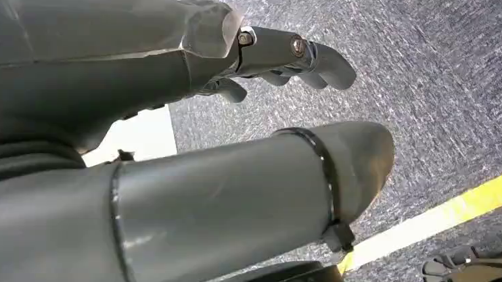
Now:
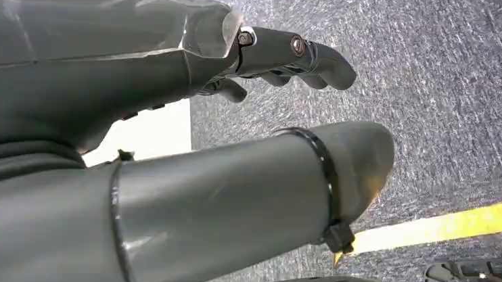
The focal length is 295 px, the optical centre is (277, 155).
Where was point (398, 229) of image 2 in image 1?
[388, 234]
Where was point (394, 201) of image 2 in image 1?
[380, 209]
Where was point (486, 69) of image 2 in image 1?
[428, 74]
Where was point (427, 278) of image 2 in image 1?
[424, 276]
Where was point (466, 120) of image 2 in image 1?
[423, 121]
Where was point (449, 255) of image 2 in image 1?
[439, 248]
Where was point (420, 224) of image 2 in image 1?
[407, 224]
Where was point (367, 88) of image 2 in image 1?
[333, 111]
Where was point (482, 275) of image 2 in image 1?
[467, 260]
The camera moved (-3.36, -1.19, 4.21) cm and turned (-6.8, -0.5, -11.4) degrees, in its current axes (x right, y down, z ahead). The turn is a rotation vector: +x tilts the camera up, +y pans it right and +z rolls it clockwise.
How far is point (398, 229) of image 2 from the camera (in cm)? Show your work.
Match in image 1: (388, 234)
Lens distortion: small
Corrected for the turn = (388, 234) rotated by (6.8, 0.5, 11.4) degrees = (374, 218)
Parallax in x = 374 - 398 = -24 px
Pixels from centre = 374 - 277 = 97 px
Depth = (focal length · move right - pixels from centre · move ahead) / parallax = (295 · (-3.36) - 97 · 4.21) / (-24) = (-991.2 - 408.37) / (-24) = -1399.57 / (-24) = 58.3 cm
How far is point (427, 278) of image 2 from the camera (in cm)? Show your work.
Match in image 1: (424, 276)
Lens distortion: small
Corrected for the turn = (424, 276) rotated by (6.8, 0.5, 11.4) degrees = (398, 263)
Parallax in x = 398 - 427 = -29 px
Pixels from centre = 398 - 277 = 121 px
Depth = (focal length · move right - pixels from centre · move ahead) / parallax = (295 · (-3.36) - 121 · 4.21) / (-29) = (-991.2 - 509.41) / (-29) = -1500.61 / (-29) = 51.7 cm
